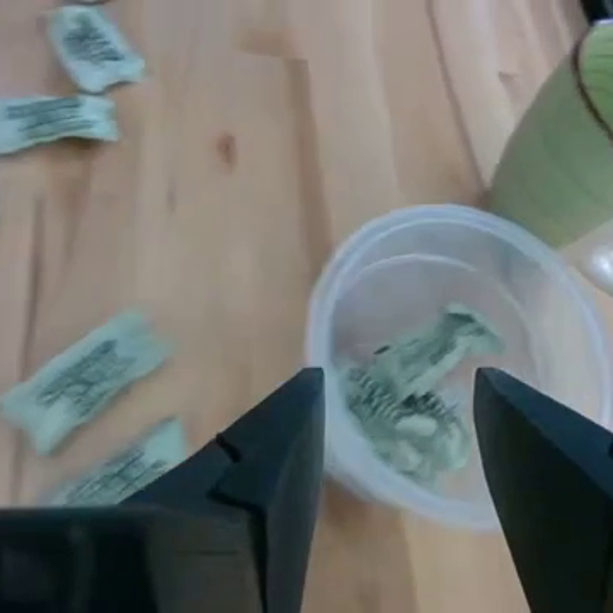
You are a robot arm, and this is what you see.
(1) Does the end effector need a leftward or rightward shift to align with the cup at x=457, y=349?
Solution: right
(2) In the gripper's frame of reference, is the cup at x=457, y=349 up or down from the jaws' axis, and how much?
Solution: down by 39 millimetres
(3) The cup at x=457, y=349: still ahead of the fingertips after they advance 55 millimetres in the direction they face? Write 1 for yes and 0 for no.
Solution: 1
